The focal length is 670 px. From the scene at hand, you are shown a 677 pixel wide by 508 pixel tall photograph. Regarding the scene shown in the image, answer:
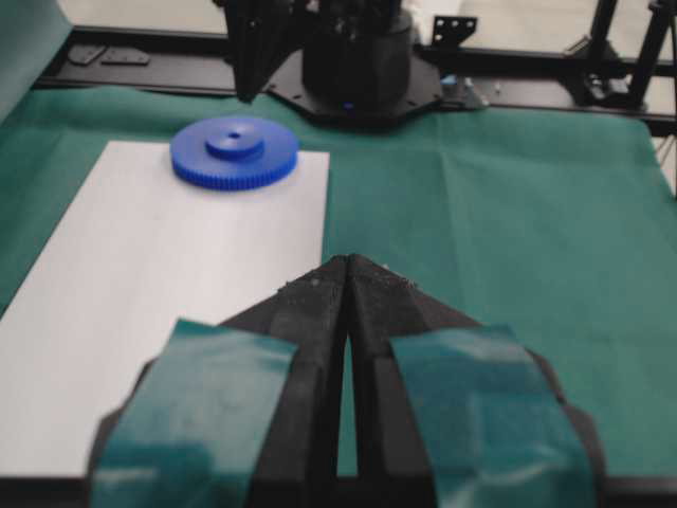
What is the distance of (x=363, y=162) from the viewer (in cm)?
66.9

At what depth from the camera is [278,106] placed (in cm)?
75.9

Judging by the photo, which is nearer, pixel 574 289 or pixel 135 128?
pixel 574 289

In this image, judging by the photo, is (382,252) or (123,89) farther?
(123,89)

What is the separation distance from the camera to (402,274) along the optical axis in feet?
1.735

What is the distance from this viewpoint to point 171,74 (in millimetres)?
845

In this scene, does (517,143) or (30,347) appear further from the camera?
(517,143)

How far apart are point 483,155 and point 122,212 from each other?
364 millimetres

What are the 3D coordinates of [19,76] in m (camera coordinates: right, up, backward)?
(-0.349, 0.196, -0.760)

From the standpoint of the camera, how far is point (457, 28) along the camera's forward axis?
3.013ft

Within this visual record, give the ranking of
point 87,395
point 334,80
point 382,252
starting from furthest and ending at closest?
point 334,80
point 382,252
point 87,395

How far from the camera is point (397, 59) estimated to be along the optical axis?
0.737 m

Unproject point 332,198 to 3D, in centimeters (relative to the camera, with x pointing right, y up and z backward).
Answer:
(0.5, 4.7, -61.2)

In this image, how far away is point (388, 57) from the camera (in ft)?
2.387

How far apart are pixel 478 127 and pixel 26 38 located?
0.540 metres

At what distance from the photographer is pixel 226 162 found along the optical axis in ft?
2.045

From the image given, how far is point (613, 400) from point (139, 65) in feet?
2.281

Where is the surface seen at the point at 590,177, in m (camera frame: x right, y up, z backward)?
(0.263, 0.072, -0.670)

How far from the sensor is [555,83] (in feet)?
2.861

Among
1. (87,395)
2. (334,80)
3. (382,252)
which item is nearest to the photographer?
(87,395)

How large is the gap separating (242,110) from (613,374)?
474 millimetres

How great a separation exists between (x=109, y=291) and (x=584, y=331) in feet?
1.141

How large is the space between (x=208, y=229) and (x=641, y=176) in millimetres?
435
